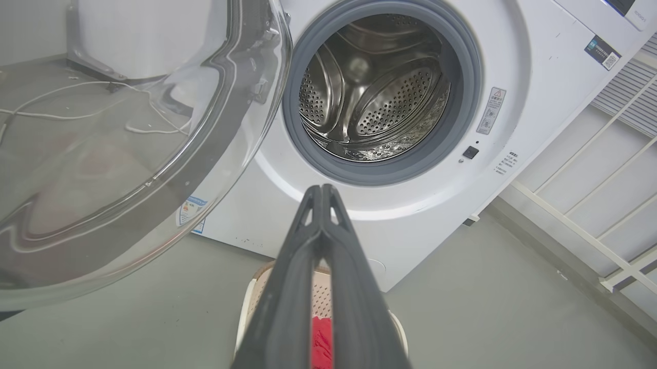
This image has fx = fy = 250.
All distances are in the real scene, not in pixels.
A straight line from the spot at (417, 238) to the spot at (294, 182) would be 12.6 inches long.
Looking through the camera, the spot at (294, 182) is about 21.2 inches away.
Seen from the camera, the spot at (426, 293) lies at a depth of 32.9 inches.
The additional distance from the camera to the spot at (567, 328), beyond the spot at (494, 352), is 9.9 inches.
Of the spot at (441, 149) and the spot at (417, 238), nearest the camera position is the spot at (441, 149).
